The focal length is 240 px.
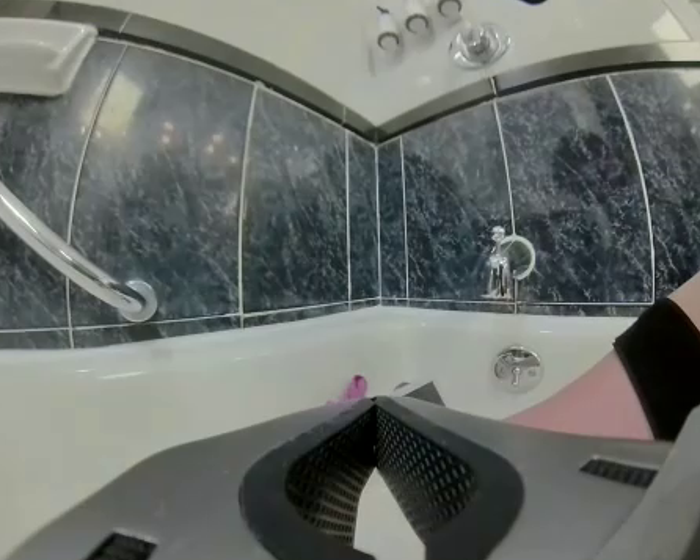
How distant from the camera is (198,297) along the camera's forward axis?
0.301 m

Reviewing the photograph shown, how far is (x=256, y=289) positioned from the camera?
1.192ft

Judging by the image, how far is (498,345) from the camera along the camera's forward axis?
0.346 metres

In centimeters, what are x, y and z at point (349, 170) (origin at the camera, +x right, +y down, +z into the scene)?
(-0.4, -25.1, 50.8)

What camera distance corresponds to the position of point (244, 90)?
1.067 ft

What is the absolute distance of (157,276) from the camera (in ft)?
0.863

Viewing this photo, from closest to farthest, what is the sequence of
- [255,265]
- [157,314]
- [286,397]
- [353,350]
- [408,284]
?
[157,314]
[286,397]
[255,265]
[353,350]
[408,284]

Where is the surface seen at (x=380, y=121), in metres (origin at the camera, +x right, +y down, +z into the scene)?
(0.076, -0.425, 0.556)

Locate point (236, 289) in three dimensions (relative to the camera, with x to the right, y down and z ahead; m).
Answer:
(-0.172, 0.014, 0.341)

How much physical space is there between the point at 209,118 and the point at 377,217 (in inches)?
16.27

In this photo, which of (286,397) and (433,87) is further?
(433,87)

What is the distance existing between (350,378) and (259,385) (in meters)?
0.158

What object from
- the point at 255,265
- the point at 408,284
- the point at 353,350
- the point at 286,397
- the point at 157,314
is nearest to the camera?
the point at 157,314

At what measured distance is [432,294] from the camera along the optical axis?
481 millimetres

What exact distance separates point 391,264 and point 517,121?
40.4cm

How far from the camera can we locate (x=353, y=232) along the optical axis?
0.518 meters

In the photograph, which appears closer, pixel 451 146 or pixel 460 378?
pixel 460 378

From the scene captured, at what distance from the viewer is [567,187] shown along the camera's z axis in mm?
280

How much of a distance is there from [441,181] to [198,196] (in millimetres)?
445

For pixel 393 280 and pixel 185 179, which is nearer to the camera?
pixel 185 179

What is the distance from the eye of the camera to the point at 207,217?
1.012ft

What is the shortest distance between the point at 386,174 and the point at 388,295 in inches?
11.97

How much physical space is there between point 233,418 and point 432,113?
0.671 m
